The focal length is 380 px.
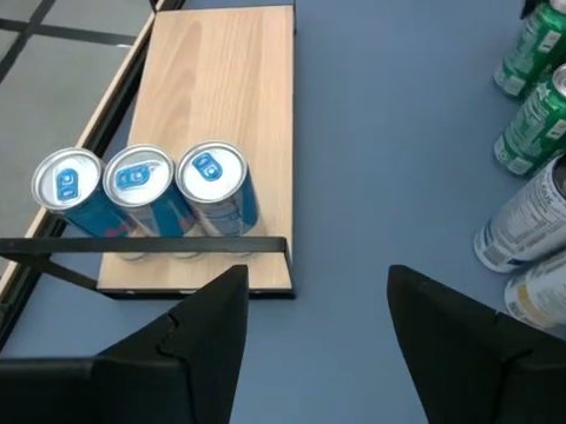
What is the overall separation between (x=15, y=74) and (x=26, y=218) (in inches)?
28.75

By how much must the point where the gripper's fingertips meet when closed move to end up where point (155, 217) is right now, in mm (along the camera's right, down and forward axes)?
(-107, -16, 179)

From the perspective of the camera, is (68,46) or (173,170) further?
(68,46)

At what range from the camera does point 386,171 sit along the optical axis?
46.7 centimetres

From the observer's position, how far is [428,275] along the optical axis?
1.354 feet

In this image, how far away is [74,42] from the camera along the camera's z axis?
5.658 feet

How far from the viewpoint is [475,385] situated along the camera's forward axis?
66mm

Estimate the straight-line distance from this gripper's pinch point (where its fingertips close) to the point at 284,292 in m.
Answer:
0.289

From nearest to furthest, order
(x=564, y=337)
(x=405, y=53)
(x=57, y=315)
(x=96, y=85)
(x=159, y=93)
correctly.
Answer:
(x=564, y=337)
(x=57, y=315)
(x=159, y=93)
(x=405, y=53)
(x=96, y=85)

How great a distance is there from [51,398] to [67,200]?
27.4 centimetres

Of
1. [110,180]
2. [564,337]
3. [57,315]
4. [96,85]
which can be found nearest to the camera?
[110,180]

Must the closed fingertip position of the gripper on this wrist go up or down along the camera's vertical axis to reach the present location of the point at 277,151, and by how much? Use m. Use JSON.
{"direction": "up", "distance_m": 0.090}

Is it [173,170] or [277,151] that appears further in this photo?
[277,151]

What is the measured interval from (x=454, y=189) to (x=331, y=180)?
0.476 feet

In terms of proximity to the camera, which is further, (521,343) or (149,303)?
(149,303)

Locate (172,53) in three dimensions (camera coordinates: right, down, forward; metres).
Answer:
(-0.147, -0.212, 0.510)

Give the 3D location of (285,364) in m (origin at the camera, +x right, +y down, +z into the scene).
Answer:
(0.003, 0.155, 0.385)

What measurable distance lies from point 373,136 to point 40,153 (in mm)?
1478

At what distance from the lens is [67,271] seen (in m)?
0.338

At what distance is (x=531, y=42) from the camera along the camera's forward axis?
42.6cm

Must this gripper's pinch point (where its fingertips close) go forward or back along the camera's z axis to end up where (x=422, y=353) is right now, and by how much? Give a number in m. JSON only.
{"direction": "back", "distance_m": 0.025}

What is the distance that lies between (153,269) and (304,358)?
17.8cm

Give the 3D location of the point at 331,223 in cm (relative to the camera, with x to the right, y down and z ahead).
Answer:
(5.7, 1.3, 44.4)

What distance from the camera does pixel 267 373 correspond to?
1.255 ft

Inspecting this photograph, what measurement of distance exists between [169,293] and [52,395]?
384 millimetres

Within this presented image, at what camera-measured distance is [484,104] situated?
1.629ft

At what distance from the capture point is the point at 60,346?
1.324 ft
